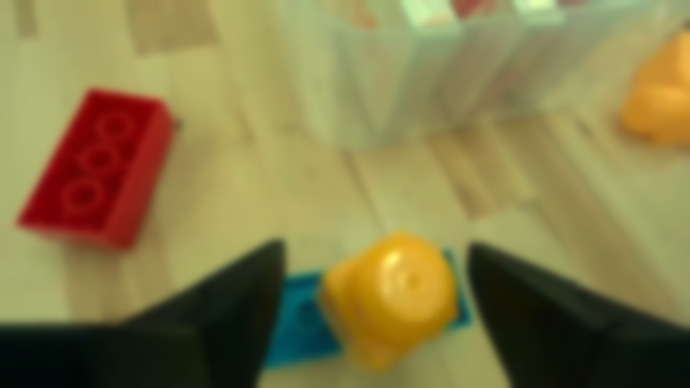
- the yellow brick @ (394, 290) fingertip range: 2 centimeters
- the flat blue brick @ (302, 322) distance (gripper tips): 5 centimeters
